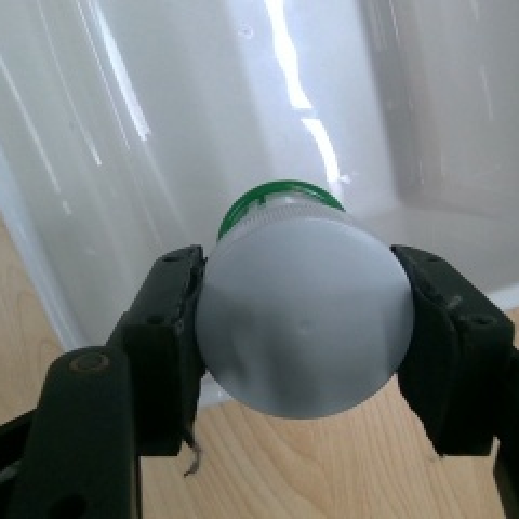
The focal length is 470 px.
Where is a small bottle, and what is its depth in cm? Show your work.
Location: (305, 314)
Endpoints: (223, 388), (366, 231)
Size in pixels = sqrt((366 - 223)^2 + (388 - 231)^2) = 212 px
Real size: about 3.9 cm
Distance = focal length * real size / size in pixels = 470 * 3.9 / 212 = 8.6 cm
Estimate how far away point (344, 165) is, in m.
0.252
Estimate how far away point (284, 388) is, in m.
0.088
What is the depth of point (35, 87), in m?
0.228
